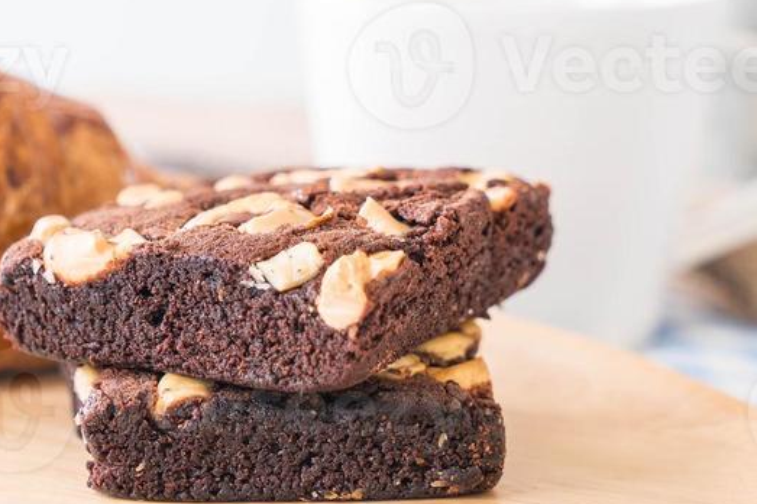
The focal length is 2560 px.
how much behind the top brownie @ [272, 273] is the white ceramic cup @ [533, 106]
(Unit: inches) Answer: 4
i need the depth for the bottom brownie @ [297, 435]
(Unit: inches) Answer: 16
Range to the point at [135, 399] (inches)? Answer: 16
